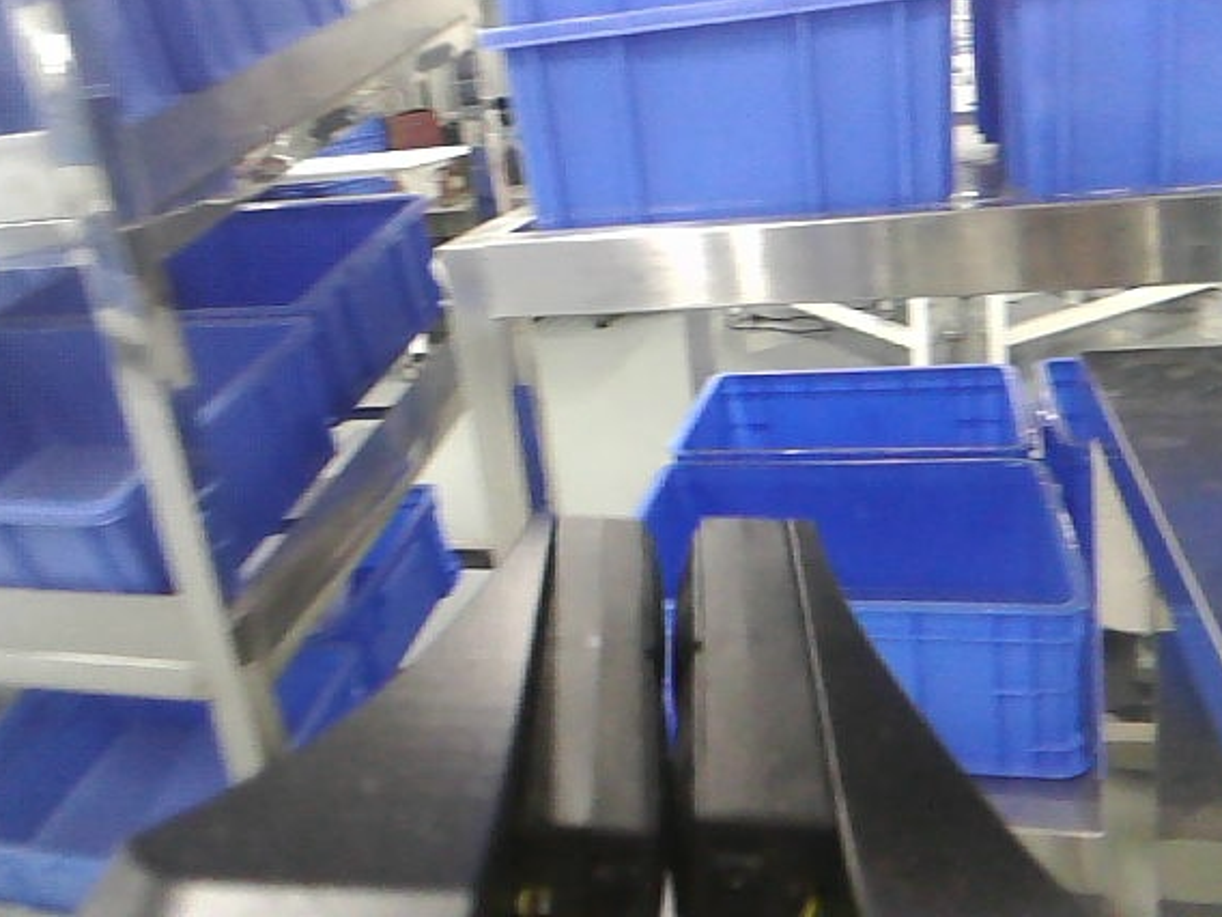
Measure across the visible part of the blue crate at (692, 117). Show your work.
True size ~ 31.1 cm
Endpoints: (524, 137), (950, 87)
Apparent size = sqrt((950 - 524)**2 + (137 - 87)**2) = 429 px
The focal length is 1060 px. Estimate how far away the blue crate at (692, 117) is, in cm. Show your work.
Depth = focal length * true size / apparent size = 1060 * 31.1 / 429 = 76.8 cm
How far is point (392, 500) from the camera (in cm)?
128.9
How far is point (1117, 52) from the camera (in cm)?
72.7
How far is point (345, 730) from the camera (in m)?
0.077
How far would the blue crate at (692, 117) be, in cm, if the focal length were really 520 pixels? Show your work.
Depth = focal length * true size / apparent size = 520 * 31.1 / 429 = 37.7 cm
